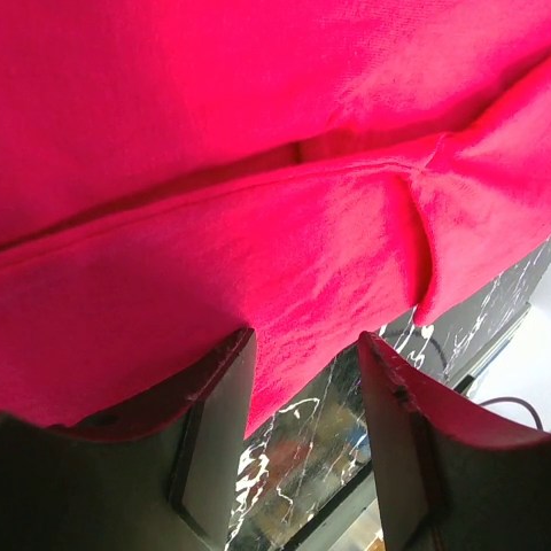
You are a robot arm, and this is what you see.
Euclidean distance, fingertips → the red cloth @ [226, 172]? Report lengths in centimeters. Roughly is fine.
7 centimeters
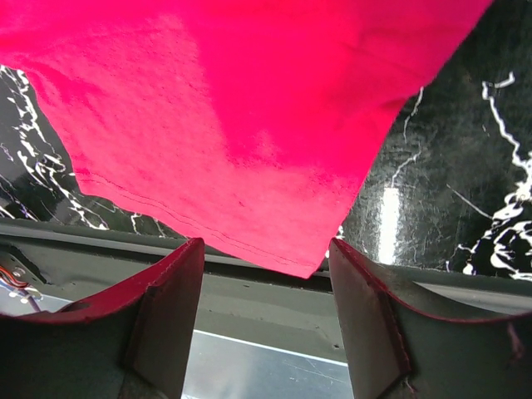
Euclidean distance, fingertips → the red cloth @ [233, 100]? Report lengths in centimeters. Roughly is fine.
7 centimeters
